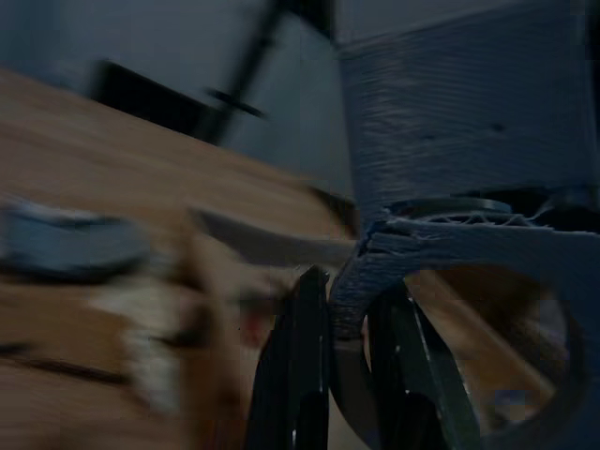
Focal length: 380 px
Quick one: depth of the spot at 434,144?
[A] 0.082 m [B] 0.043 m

[A]

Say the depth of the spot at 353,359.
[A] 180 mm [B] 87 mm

[B]

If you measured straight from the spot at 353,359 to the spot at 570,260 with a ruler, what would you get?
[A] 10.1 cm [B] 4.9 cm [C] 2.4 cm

[B]

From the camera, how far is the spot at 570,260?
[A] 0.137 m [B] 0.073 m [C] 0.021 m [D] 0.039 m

[B]

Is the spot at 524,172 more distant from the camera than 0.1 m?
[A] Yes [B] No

[B]

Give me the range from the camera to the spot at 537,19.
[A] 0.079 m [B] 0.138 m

[A]

